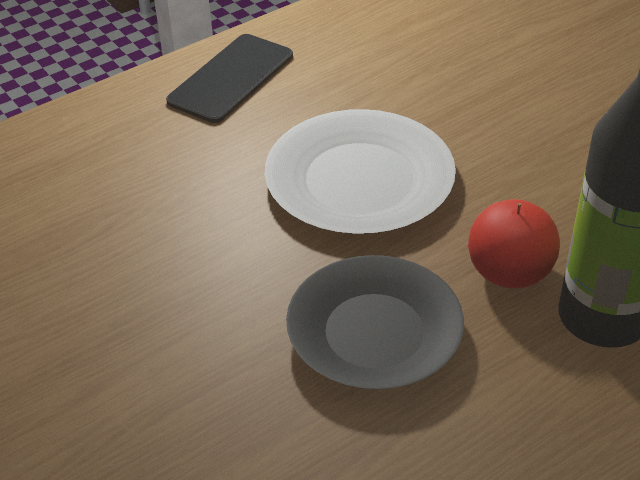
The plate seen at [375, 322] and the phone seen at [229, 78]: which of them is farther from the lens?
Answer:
The phone is farther.
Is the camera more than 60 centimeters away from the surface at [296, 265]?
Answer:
Yep.
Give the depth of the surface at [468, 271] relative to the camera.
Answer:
93 centimeters or so.
